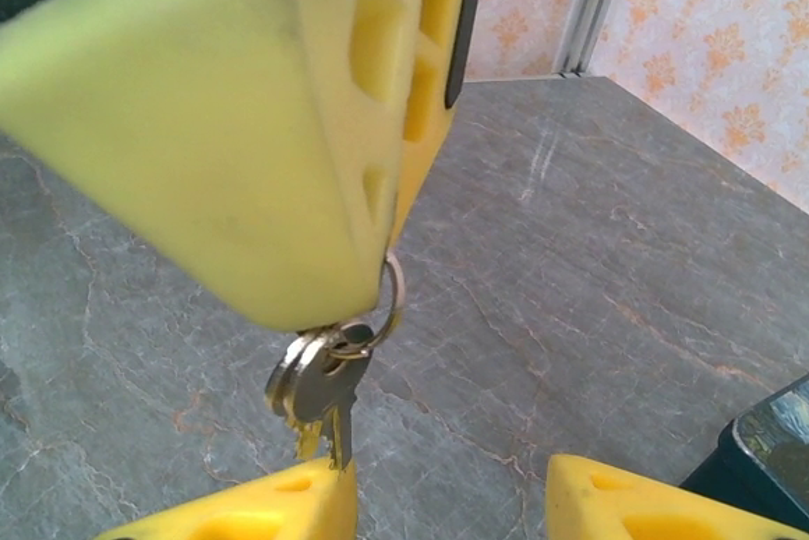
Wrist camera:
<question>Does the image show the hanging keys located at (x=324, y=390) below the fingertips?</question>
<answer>No.</answer>
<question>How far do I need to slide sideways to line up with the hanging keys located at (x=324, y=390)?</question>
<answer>For the hanging keys located at (x=324, y=390): 1.6 cm left.</answer>
